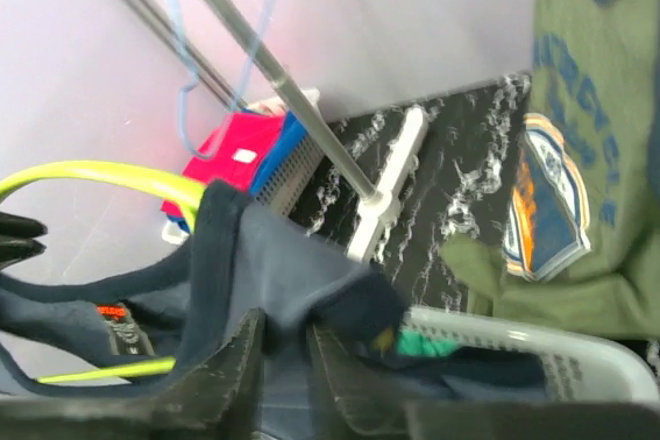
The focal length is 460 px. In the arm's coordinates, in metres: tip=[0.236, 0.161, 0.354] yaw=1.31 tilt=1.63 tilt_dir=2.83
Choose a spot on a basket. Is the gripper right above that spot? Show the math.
Basket: pixel (588, 369)
Where the gripper would land: (286, 326)
Error right in the picture ~ 0.067 m
Error up in the picture ~ 0.078 m, after correcting for the viewing angle (in raw pixels, the point is below the landing spot)
Picture right, in the arm's axes = (cos(yaw), sin(yaw)) = (cos(1.31), sin(1.31)) = (0.258, 0.966)
Picture up, in the arm's axes = (-sin(yaw), cos(yaw)) = (-0.966, 0.258)
Move = error right * picture right + error up * picture up = 0.067 * (0.258, 0.966) + 0.078 * (-0.966, 0.258) = (-0.058, 0.085) m
Target = tip + move = (0.236, 0.161) + (-0.058, 0.085) = (0.178, 0.246) m
Length of the move = sqrt((-0.058)**2 + 0.085**2) = 0.103 m
Lined up (within 0.02 m)? 0.103 >= 0.02, so no
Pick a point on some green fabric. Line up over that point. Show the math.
Green fabric: pixel (575, 264)
Where the gripper would land: (286, 326)
Error right in the picture ~ 0.094 m
Error up in the picture ~ 0.156 m
Picture right, in the arm's axes = (cos(yaw), sin(yaw)) = (cos(1.31), sin(1.31)) = (0.258, 0.966)
Picture up, in the arm's axes = (-sin(yaw), cos(yaw)) = (-0.966, 0.258)
Move = error right * picture right + error up * picture up = 0.094 * (0.258, 0.966) + 0.156 * (-0.966, 0.258) = (-0.126, 0.131) m
Target = tip + move = (0.236, 0.161) + (-0.126, 0.131) = (0.110, 0.292) m
Length of the move = sqrt((-0.126)**2 + 0.131**2) = 0.182 m
Lined up to begin with (within 0.02 m)? 0.182 >= 0.02, so no
